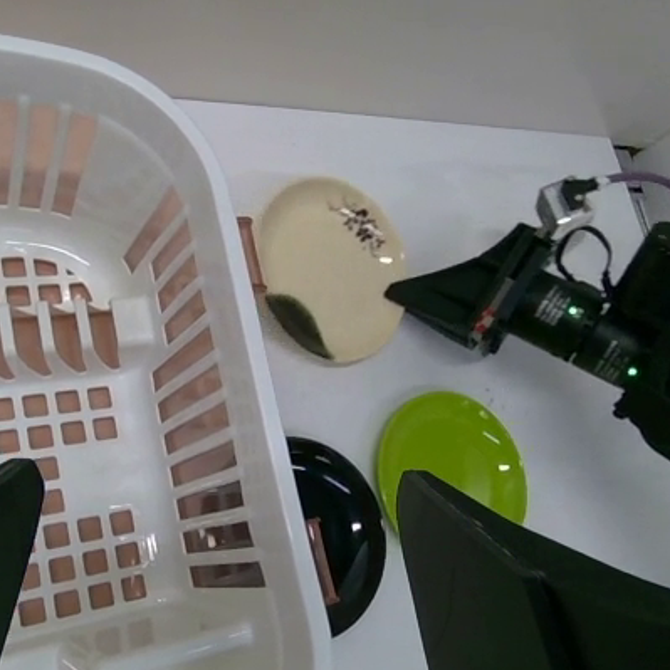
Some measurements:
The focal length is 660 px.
Q1. If we cropped this photo down to only its left half, would the part of the rack near (x=210, y=331) still be in it?
A1. Yes

Q2. Which half of the frame is the worse place to drop a tool that must not touch the part of the rack near (x=210, y=331), right or left?
A2. Left

